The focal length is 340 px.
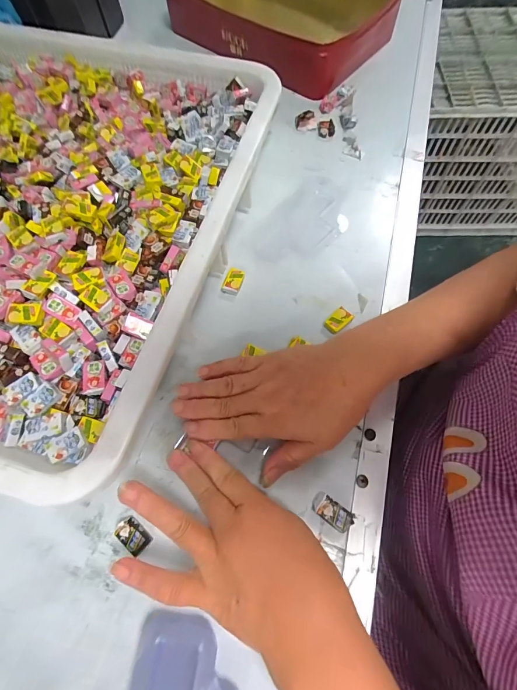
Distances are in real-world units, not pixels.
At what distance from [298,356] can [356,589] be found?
178 mm

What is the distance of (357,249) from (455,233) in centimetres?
103.4

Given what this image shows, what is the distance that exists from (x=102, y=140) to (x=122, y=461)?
33.2 centimetres

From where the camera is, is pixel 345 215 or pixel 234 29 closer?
pixel 345 215

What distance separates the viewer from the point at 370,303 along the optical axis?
0.343m

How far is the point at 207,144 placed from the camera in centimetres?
36.2

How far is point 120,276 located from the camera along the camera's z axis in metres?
0.301

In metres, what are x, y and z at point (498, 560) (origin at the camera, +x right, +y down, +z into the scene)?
(0.123, 0.111, 0.175)

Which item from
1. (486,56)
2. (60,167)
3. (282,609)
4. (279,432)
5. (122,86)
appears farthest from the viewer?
(486,56)

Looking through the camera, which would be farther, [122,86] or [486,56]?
[486,56]

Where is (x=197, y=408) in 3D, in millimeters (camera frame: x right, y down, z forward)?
(-51, 54, 286)

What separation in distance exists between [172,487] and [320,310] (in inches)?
8.29

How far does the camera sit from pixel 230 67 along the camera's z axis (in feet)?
1.256

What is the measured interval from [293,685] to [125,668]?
129 mm

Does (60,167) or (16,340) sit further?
(60,167)

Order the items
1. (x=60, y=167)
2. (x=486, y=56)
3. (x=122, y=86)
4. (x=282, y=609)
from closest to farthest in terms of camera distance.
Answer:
(x=282, y=609) → (x=60, y=167) → (x=122, y=86) → (x=486, y=56)

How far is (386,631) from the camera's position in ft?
0.908

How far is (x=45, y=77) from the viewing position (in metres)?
0.409

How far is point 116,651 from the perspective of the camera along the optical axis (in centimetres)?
23.8

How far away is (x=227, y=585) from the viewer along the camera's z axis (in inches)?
8.12

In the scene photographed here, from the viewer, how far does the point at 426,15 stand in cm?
56.7

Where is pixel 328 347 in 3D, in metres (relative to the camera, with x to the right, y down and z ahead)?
(0.058, 0.002, 0.284)

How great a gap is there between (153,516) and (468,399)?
0.784 ft
